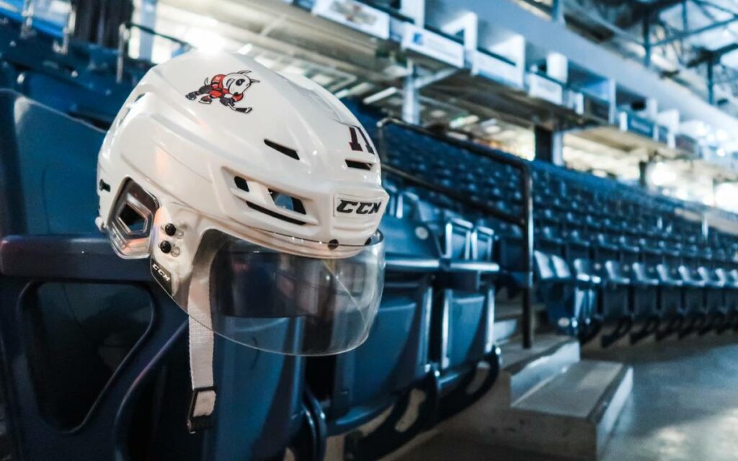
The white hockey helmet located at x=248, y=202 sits 57.7 centimetres from the camera.
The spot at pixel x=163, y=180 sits 59.4 centimetres from the camera.
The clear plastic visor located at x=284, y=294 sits 59.5 centimetres from the camera.
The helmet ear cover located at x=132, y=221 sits 63.3 centimetres from the camera.
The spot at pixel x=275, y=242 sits 58.0 centimetres from the camera.
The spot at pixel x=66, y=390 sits 69.7 centimetres from the camera.
